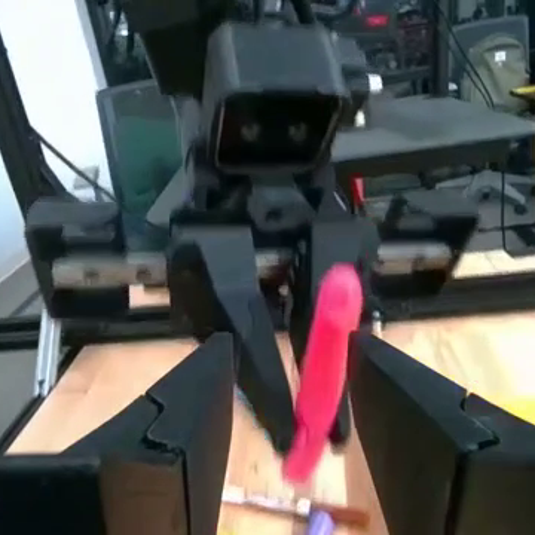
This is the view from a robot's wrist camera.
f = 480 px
From the wrist camera, does the pink marker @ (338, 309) show up left or right of the gripper?
right
If the hand keeps moving straight where it points, how far until the fingertips are level with the pink marker? In inches, please. Digits only.
0.5
